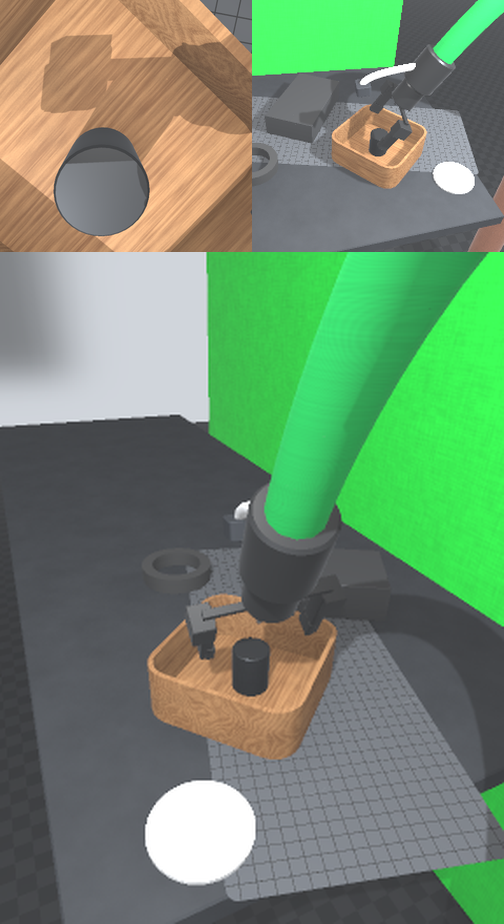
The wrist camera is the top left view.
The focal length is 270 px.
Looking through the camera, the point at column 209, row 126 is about 17.3 cm away.
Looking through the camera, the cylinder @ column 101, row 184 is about 11.7 cm away.
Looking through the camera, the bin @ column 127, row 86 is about 16.5 cm away.
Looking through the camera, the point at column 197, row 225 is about 18.1 cm away.
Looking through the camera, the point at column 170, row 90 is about 16.8 cm away.
